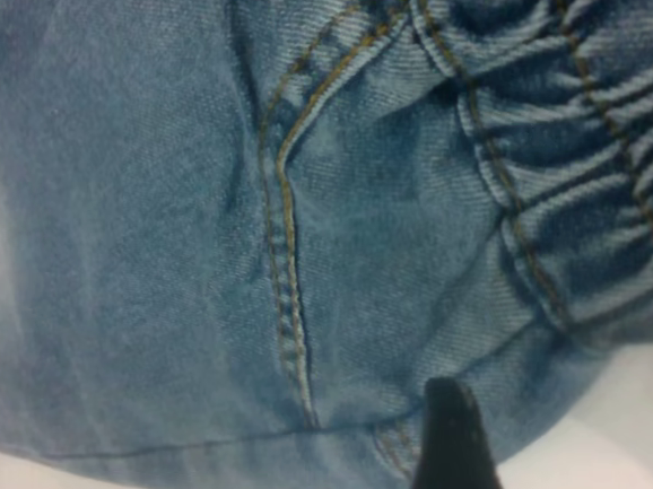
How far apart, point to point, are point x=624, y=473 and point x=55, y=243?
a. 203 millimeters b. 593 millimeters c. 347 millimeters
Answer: a.
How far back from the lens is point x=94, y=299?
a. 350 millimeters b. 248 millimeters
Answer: b.
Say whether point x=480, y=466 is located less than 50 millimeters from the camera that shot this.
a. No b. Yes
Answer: a.
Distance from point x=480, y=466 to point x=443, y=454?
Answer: 6 millimeters
